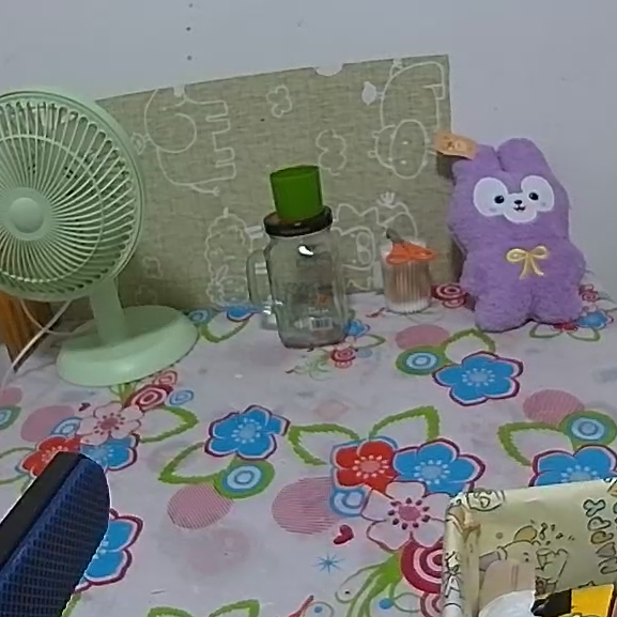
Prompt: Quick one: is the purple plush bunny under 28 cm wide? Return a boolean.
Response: True

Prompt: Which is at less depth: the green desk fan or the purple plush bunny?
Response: The green desk fan.

